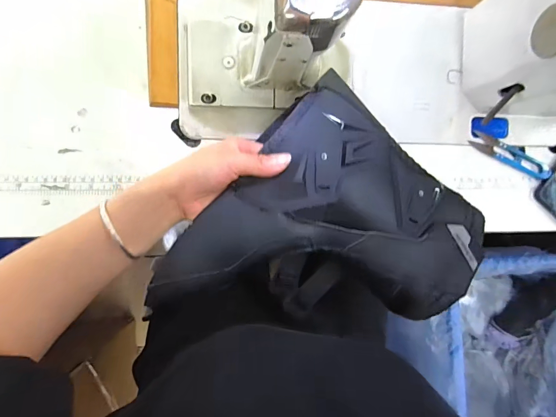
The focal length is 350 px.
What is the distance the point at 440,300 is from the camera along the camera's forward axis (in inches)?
14.89

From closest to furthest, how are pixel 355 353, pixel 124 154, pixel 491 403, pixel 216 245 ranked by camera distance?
pixel 355 353 < pixel 216 245 < pixel 124 154 < pixel 491 403

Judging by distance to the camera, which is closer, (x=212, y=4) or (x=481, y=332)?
(x=212, y=4)

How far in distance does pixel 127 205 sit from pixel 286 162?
0.148 metres

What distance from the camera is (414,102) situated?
0.464 meters

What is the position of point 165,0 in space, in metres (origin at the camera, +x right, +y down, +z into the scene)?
(-0.134, -0.247, 0.421)

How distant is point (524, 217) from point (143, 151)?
1.639 ft

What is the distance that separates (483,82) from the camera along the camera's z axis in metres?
0.427

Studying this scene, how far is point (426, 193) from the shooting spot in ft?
1.223

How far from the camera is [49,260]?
314 mm

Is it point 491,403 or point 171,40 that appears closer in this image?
point 171,40

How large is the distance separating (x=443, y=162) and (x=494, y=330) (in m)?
0.723

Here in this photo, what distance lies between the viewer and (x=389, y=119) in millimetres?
464

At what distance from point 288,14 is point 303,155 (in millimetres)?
123

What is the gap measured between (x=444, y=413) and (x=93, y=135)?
44.7 centimetres

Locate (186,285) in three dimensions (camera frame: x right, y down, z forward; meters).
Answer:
(-0.089, 0.075, 0.342)

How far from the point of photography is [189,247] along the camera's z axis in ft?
1.151

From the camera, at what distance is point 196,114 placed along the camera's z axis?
431mm

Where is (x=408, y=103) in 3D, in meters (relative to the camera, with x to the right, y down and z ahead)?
(0.172, -0.137, 0.463)

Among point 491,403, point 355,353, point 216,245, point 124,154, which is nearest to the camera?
point 355,353

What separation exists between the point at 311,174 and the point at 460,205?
18.0cm

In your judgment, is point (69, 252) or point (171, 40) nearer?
point (69, 252)

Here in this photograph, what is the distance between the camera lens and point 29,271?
310 mm
